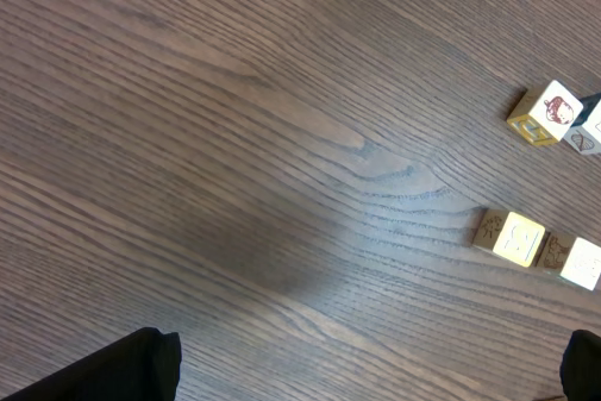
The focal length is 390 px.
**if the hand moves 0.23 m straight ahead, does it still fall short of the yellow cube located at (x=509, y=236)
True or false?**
False

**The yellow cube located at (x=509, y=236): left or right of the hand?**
Right

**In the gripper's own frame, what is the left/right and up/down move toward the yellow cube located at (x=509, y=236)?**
0.104 m right, then 0.055 m down

